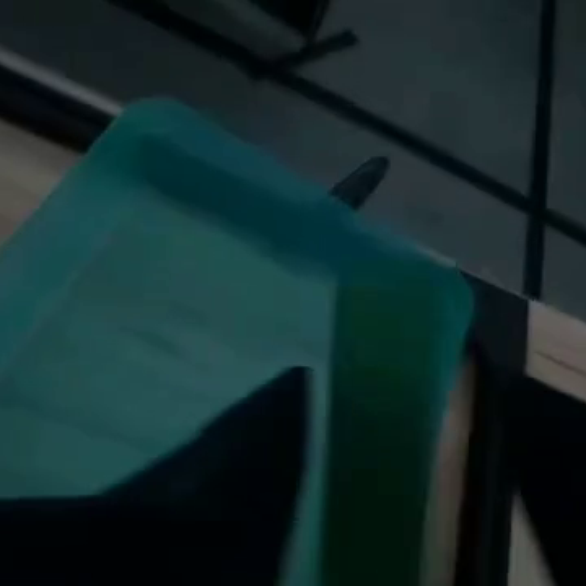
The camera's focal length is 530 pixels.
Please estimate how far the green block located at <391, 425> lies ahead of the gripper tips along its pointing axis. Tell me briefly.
Something like 13.3 cm.
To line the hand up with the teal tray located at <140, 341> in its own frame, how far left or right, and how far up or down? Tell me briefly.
You'd move 11.5 cm to the left and 5.5 cm down.
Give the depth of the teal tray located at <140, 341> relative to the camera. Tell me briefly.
I'd say 25.5 cm.
